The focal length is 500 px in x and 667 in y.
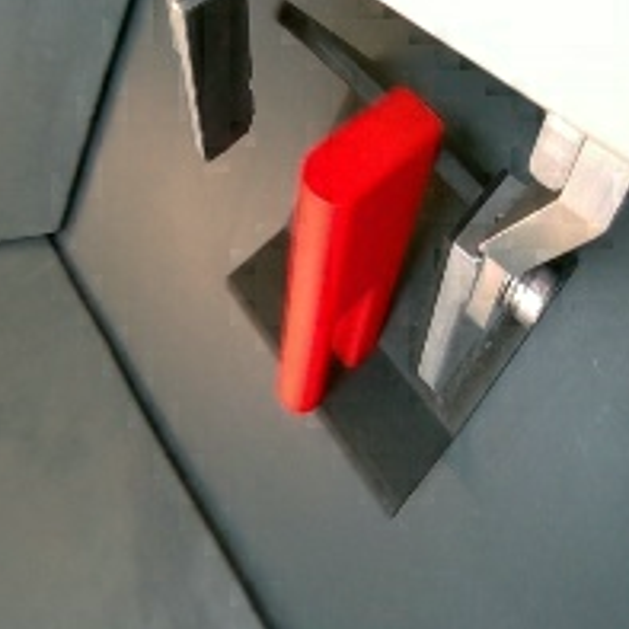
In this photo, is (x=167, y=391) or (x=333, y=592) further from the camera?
(x=167, y=391)

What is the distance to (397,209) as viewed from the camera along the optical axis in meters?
0.170

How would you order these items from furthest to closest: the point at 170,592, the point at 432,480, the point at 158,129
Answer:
the point at 158,129 > the point at 170,592 > the point at 432,480

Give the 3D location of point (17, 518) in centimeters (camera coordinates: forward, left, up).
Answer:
(31.5, 19.4, -10.0)

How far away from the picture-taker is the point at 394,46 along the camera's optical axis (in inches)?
9.40

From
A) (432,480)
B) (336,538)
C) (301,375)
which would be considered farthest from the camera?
(336,538)

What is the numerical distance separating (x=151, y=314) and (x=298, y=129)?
0.147 metres

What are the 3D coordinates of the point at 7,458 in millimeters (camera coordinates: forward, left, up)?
(330, 210, -74)

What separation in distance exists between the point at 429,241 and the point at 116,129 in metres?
0.237

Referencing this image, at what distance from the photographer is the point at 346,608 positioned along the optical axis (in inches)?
10.80

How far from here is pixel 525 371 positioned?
0.714 feet

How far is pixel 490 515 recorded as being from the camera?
229 millimetres

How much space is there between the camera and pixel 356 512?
0.875ft

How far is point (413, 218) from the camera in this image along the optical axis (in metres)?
0.186

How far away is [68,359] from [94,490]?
0.079m

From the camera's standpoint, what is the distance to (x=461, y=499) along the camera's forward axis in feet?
0.775

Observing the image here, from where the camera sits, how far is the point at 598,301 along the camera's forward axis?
20.2 cm

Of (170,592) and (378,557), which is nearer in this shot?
(378,557)

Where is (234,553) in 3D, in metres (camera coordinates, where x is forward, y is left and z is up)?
(0.316, 0.051, -0.116)

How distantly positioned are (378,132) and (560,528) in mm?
152

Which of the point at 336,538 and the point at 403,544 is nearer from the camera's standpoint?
the point at 403,544

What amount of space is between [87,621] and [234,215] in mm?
205

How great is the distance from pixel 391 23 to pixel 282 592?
0.798 ft
